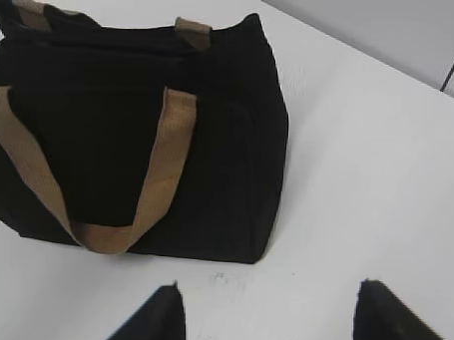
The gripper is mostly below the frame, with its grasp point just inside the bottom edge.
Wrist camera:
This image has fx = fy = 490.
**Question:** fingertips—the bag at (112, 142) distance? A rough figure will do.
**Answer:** about 28 cm

